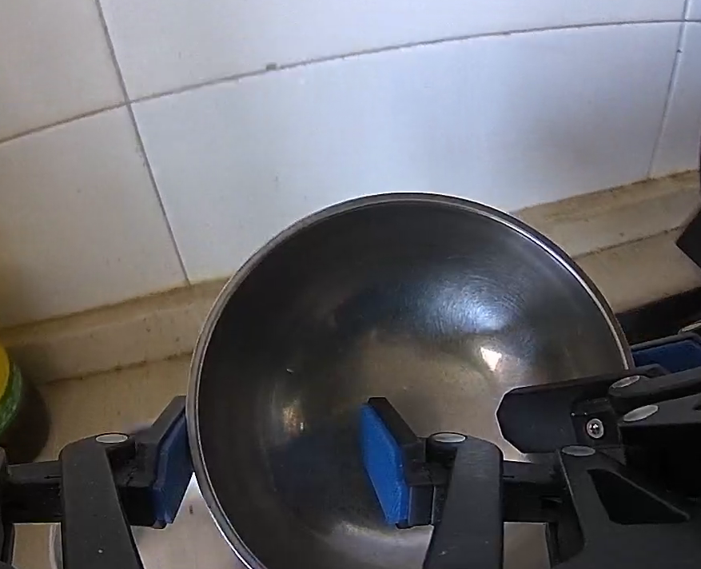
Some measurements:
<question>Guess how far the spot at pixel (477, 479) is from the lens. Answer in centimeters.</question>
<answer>around 8.8 cm</answer>
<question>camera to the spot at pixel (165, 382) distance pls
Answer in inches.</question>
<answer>around 13.7 in</answer>
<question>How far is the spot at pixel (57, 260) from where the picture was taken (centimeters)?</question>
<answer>around 30.4 cm</answer>
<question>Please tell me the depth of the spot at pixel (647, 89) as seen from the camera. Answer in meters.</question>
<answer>around 0.331 m</answer>
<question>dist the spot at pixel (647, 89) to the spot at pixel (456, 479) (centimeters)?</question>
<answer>around 33.5 cm</answer>
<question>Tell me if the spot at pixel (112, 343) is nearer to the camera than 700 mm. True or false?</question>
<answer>true</answer>
